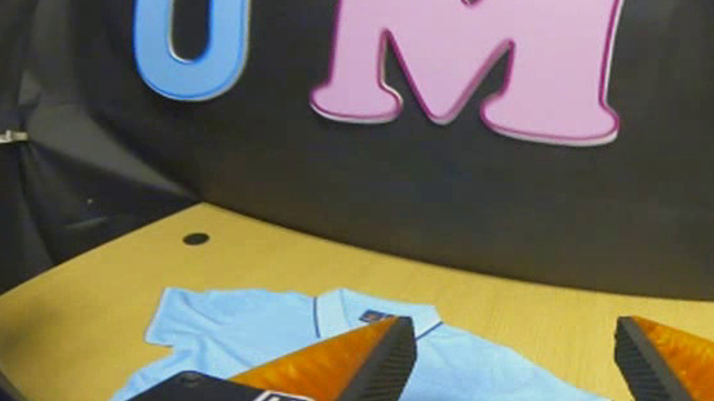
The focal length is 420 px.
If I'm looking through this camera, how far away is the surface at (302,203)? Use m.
0.728
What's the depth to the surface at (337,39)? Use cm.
51.0
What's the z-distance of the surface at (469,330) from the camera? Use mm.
571
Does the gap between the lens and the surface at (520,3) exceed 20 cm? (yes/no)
yes
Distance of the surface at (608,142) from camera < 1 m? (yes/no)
yes
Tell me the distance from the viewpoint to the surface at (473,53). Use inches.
17.8
